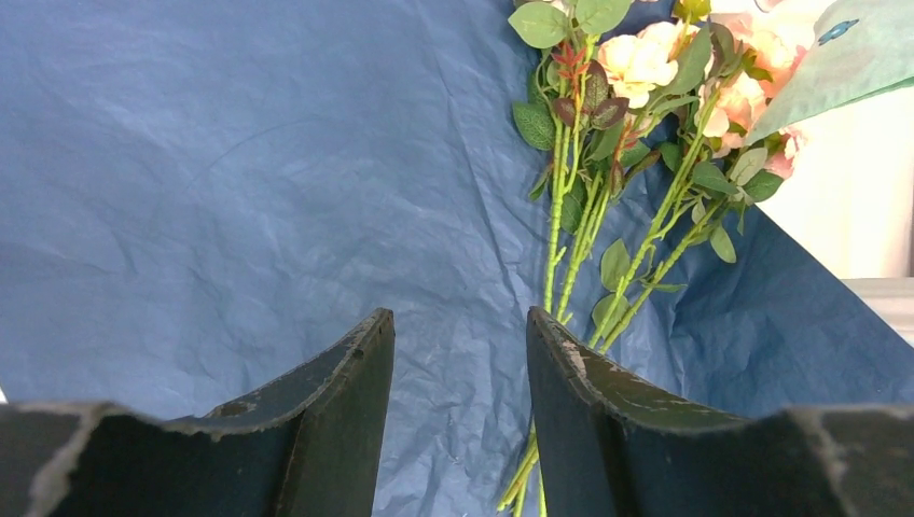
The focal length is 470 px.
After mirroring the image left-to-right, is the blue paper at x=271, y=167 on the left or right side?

right

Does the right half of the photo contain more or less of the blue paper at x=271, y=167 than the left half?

less

